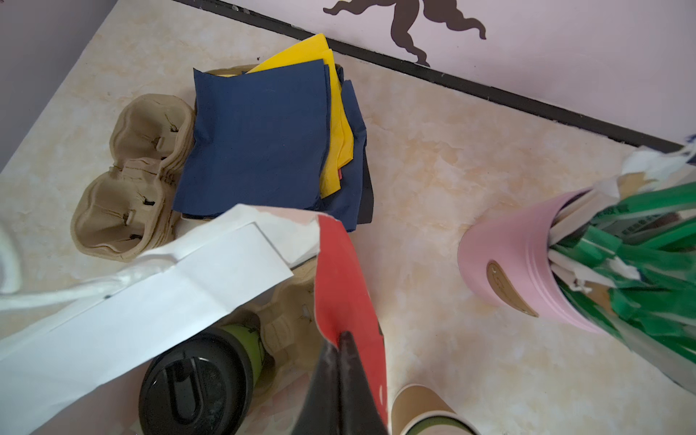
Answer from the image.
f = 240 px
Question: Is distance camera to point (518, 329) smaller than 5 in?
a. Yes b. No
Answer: b

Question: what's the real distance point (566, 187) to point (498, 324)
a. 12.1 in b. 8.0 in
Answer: b

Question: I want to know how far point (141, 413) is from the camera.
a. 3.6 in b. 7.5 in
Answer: b

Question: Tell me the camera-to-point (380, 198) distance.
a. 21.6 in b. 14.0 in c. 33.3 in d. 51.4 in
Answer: b

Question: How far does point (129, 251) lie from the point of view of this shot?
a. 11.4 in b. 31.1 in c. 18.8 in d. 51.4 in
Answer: a

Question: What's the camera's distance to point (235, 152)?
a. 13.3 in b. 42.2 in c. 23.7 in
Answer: a

